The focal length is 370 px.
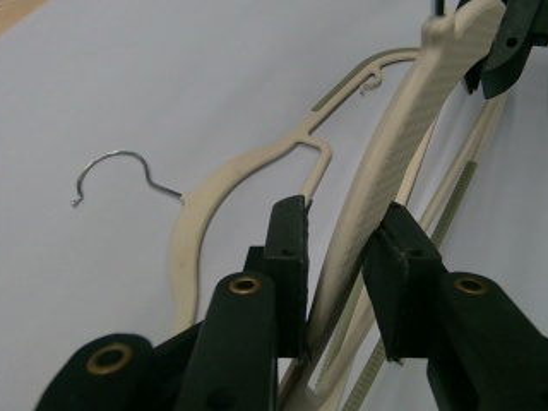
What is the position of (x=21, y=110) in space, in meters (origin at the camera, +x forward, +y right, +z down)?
(0.302, -0.197, -0.075)

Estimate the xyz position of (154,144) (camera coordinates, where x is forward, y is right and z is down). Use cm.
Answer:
(27.3, -8.5, -4.4)

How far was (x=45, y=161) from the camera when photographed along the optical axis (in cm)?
27.2

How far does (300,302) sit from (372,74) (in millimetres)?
264

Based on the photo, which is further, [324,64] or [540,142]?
[324,64]

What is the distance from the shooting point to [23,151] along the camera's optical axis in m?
0.278

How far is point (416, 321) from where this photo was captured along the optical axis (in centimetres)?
7.6

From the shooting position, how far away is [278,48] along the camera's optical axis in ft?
1.057

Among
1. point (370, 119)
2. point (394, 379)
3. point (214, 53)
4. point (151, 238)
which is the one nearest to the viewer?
point (394, 379)

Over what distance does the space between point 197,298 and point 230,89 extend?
0.559 feet

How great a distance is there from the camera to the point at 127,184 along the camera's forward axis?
25.6 cm

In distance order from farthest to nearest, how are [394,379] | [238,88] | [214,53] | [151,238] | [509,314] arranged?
[214,53] → [238,88] → [151,238] → [394,379] → [509,314]

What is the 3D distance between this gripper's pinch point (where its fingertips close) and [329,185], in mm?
134

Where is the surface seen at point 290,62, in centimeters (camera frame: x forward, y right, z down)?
(31.2, 1.4, -12.0)

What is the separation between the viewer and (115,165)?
0.266 m

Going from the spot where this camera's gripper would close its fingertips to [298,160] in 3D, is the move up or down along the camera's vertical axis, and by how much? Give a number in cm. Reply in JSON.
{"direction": "up", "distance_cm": 3.9}

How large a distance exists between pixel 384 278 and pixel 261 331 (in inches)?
1.34

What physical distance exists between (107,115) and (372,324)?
244 mm

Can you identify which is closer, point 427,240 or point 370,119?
point 427,240

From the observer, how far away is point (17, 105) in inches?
12.02

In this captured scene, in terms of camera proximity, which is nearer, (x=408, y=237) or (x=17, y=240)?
(x=408, y=237)

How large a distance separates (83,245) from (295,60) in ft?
0.702

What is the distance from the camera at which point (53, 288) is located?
8.65 inches

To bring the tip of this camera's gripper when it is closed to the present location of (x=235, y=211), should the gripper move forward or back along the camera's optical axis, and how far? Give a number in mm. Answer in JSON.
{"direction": "forward", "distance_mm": 125}

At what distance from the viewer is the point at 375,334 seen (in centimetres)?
19.1

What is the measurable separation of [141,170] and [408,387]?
0.211 metres

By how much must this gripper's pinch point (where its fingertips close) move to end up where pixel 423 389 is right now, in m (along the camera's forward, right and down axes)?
(0.063, 0.056, 0.082)
